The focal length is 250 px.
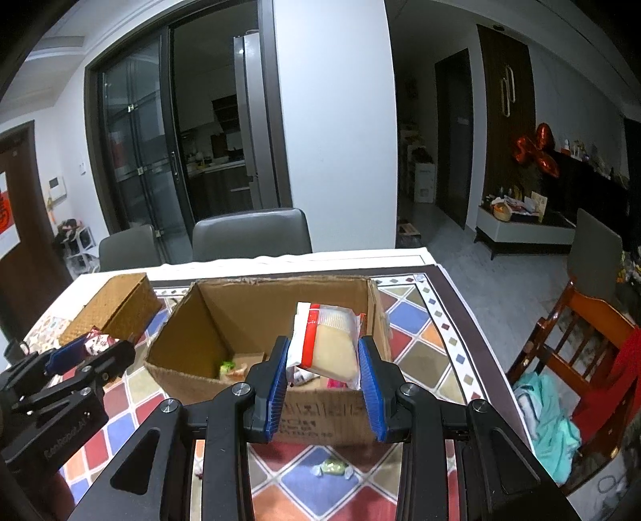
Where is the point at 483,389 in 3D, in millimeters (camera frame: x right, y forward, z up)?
(228, 274, -162)

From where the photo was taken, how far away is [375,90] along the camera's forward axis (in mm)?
963

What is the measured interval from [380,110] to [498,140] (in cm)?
146.3

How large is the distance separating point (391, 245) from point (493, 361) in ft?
3.913

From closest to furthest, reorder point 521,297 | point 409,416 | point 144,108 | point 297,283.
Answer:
point 409,416 < point 297,283 < point 144,108 < point 521,297

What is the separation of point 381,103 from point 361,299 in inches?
46.04

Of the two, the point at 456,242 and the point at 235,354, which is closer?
the point at 235,354

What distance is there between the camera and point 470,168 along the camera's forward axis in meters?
2.075

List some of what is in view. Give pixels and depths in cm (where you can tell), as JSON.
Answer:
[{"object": "wooden chair", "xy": [581, 341]}, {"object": "green wrapped candy", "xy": [333, 467], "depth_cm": 21.3}, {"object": "cardboard box", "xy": [281, 297], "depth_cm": 29.5}]

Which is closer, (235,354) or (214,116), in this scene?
(235,354)

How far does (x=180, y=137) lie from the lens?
1.206 m

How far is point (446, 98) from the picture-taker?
2198 mm

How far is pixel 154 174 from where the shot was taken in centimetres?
129.2

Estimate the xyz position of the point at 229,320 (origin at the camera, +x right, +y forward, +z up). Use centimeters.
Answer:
(-13.3, 32.6, -6.3)

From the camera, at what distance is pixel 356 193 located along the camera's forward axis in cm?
127.7

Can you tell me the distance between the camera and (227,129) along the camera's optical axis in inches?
116.44

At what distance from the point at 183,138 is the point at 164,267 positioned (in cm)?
341.7

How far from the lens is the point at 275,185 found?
134.0cm
